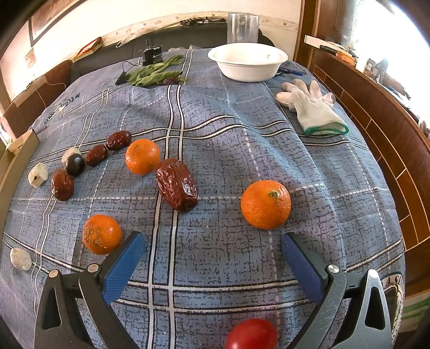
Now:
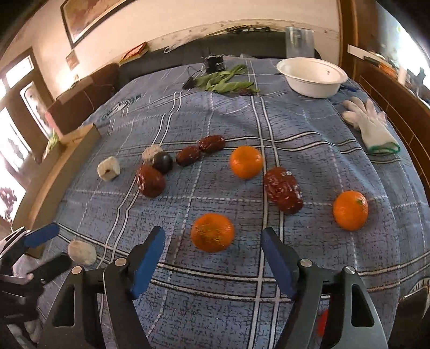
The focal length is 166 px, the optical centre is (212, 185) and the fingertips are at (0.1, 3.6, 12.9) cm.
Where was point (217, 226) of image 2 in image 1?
[99, 227]
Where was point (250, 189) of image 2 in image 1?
[145, 186]
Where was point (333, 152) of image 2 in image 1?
[247, 136]
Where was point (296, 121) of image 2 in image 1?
[208, 106]
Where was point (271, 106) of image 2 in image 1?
[185, 93]
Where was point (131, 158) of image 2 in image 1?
[57, 162]
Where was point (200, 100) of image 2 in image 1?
[123, 95]
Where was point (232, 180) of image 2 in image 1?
[130, 177]
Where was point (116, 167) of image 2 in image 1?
[43, 173]
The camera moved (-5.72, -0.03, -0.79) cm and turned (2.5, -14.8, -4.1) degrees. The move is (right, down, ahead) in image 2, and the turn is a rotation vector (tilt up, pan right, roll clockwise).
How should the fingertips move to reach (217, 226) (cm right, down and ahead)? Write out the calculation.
Match in image 1: (99, 227)
Lens distortion: too large to triangulate
Estimated depth ≈ 11.4 cm
Right of the camera = (x - centre x) * depth / focal length = (217 - 212) * 11.4 / 166 = 0.3 cm
Down from the camera = (y - centre y) * depth / focal length = (226 - 185) * 11.4 / 166 = 2.8 cm
Offset = (right, down, depth) - fingertips = (0.3, 2.8, 11.4) - (0.1, 3.6, 12.9) = (0.2, -0.8, -1.5) cm
Between the fingers? maybe
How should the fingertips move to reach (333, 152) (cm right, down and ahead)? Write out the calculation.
Match in image 1: (247, 136)
Lens distortion: too large to triangulate
Estimated depth ≈ 13.7 cm
Right of the camera ≈ 12.6 cm
Down from the camera ≈ -3.4 cm
Offset = (right, down, depth) - fingertips = (12.6, -3.4, 13.7) - (0.1, 3.6, 12.9) = (12.5, -7.0, 0.8) cm
Between the fingers? no
